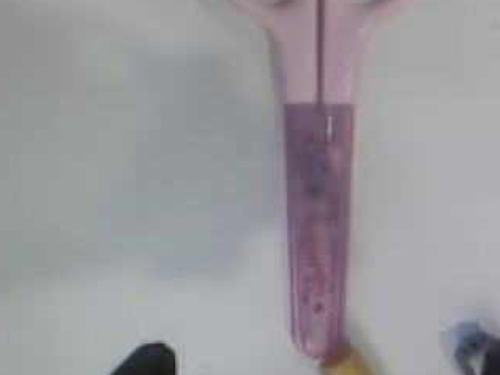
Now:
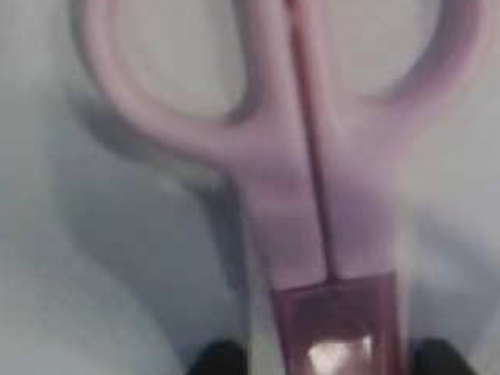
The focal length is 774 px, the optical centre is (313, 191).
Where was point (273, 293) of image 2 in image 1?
[287, 101]
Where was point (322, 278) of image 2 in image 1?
[313, 100]
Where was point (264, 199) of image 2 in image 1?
[290, 49]
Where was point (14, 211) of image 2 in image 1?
[154, 36]
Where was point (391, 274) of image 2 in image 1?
[352, 107]
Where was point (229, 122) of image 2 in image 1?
[278, 5]
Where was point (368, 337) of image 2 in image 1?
[335, 131]
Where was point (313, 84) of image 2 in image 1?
out of view
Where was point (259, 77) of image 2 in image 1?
out of view
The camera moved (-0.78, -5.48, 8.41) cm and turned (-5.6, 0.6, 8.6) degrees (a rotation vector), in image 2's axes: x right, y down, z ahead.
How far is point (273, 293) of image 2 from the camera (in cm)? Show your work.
In image 1: (287, 101)
Lens distortion: small
Corrected for the turn = (287, 101) rotated by (5.6, -0.6, -8.6) degrees = (259, 29)
Shift in y = 29 − 293 = -264 px
Pixels from centre = 29 − 191 = -162 px
Depth = (focal length × move down − pixels from centre × move ahead) / shift = (774 × (-5.48) − (-162) × 8.41) / (-264) = (-4241.52 − (-1362.42)) / (-264) = -2879.1 / (-264) = 10.9 cm
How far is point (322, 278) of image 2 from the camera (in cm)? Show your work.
In image 1: (313, 100)
Lens distortion: small
Corrected for the turn = (313, 100) rotated by (5.6, -0.6, -8.6) degrees = (285, 24)
Shift in y = 24 − 278 = -254 px
Pixels from centre = 24 − 191 = -167 px
Depth = (focal length × move down − pixels from centre × move ahead) / shift = (774 × (-5.48) − (-167) × 8.41) / (-254) = (-4241.52 − (-1404.47)) / (-254) = -2837.05 / (-254) = 11.2 cm
